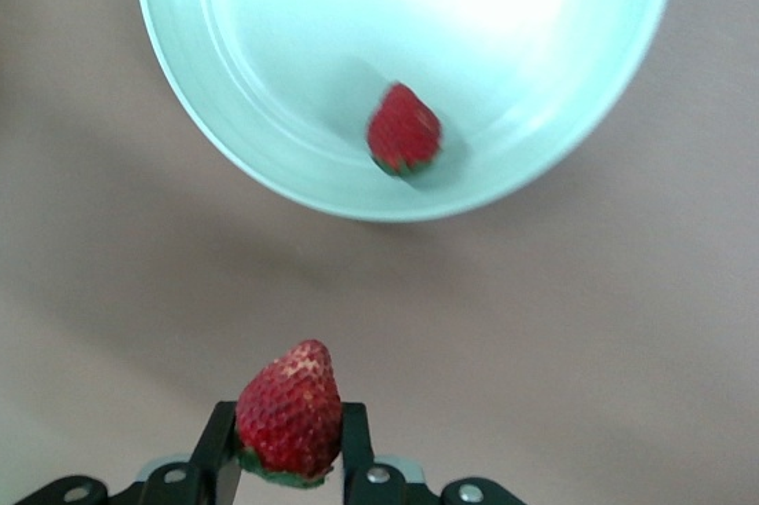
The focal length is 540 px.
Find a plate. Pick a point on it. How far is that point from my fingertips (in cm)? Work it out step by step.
Where the fingertips would meet: pixel (289, 433), depth ≈ 16.4 cm
Plate: pixel (291, 33), depth ≈ 23.0 cm
Ahead = object depth - fingertip depth = 23.0 - 16.4 = 6.6 cm
Right of the fingertips ≈ -0.3 cm
Down from the fingertips ≈ -14.8 cm
Straight-line distance = √(ahead² + right² + down²) = √(6.6² + (-0.3)² + (-14.8)²) = 16.2 cm
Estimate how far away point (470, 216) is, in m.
0.254
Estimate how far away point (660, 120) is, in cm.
22.2
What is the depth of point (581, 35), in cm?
20.6
